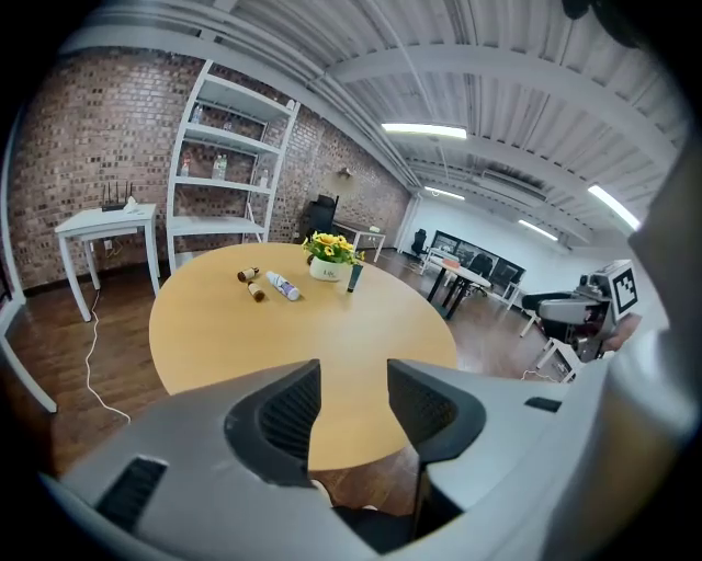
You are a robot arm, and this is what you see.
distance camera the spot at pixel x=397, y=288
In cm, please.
about 79.8 centimeters
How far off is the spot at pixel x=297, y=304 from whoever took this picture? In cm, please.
about 45.8 centimeters
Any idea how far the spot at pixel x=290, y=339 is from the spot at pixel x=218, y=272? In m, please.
about 0.363 meters
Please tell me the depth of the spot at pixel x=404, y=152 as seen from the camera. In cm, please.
about 377.0 centimeters
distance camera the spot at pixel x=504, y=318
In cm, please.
about 313.0 centimeters
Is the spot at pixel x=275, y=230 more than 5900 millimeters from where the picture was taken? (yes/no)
no
